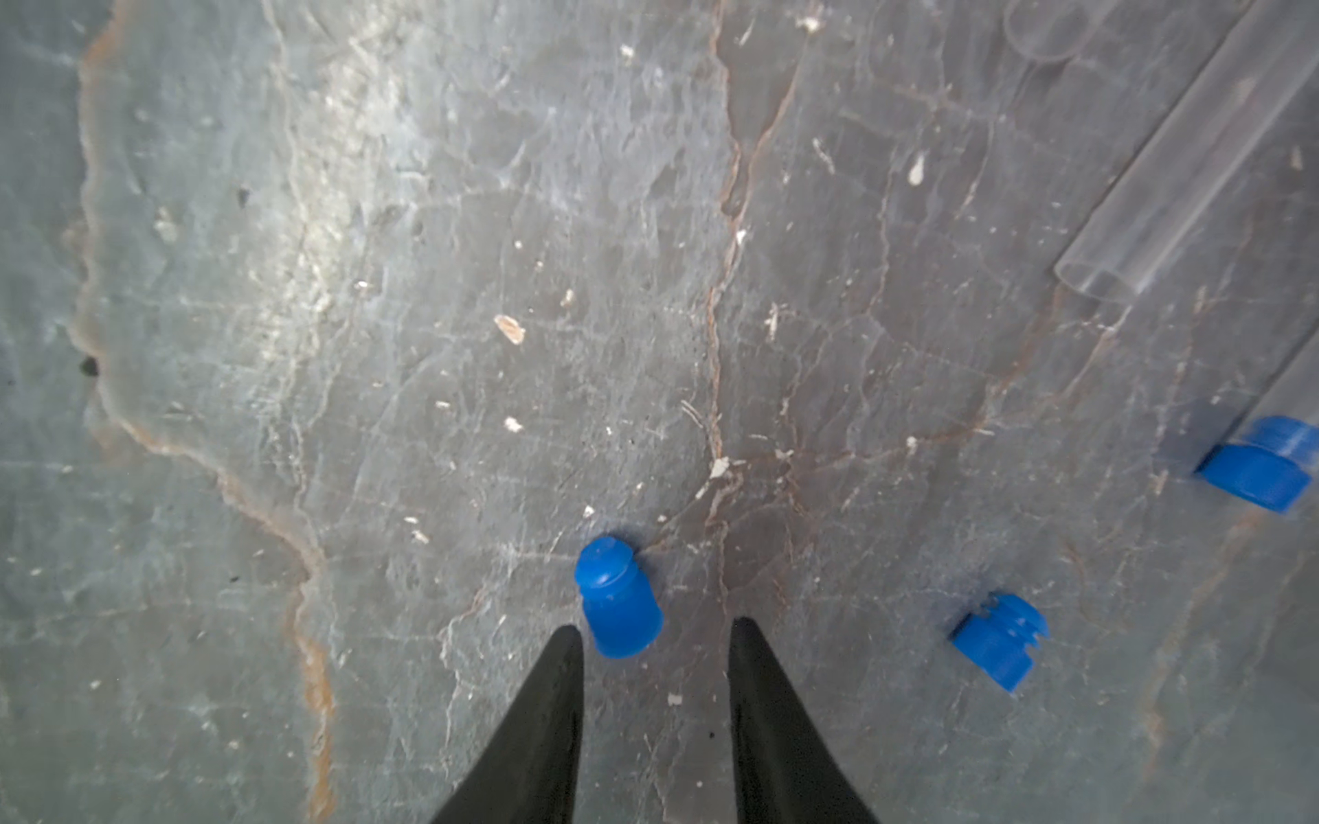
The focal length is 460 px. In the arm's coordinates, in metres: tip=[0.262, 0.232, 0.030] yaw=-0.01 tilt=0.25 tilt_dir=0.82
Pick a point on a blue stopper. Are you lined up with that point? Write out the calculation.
Blue stopper: pixel (625, 619)
Going straight down, the gripper lands at: (642, 618)
Offset right in the picture ≈ -0.004 m
Offset up in the picture ≈ 0.001 m
Picture right, in the arm's axes = (cos(yaw), sin(yaw)) = (cos(-0.01), sin(-0.01)) = (1.000, -0.010)
Picture up, in the arm's axes = (-sin(yaw), cos(yaw)) = (0.010, 1.000)
Move = offset right * picture right + offset up * picture up = -0.004 * (1.000, -0.010) + 0.001 * (0.010, 1.000) = (-0.004, 0.001) m
Target = tip + move = (0.262, 0.232) + (-0.004, 0.001) = (0.258, 0.233) m
Length of the move = sqrt((-0.004)^2 + 0.001^2) = 0.004 m
Lined up (within 0.02 m)? 0.004 < 0.02, so yes
